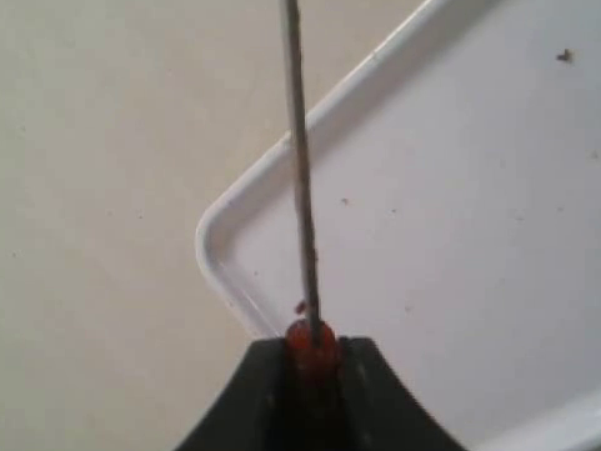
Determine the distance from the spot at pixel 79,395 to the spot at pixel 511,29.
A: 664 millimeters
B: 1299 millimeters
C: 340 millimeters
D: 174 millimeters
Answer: C: 340 millimeters
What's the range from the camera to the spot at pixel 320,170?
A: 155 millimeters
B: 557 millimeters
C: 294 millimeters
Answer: C: 294 millimeters
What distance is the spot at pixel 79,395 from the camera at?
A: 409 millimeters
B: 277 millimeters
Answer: A: 409 millimeters
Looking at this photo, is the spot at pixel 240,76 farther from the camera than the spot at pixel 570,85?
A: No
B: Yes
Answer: B: Yes
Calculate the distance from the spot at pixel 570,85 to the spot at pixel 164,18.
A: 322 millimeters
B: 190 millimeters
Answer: B: 190 millimeters
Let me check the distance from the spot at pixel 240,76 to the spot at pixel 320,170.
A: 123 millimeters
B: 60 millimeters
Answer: B: 60 millimeters
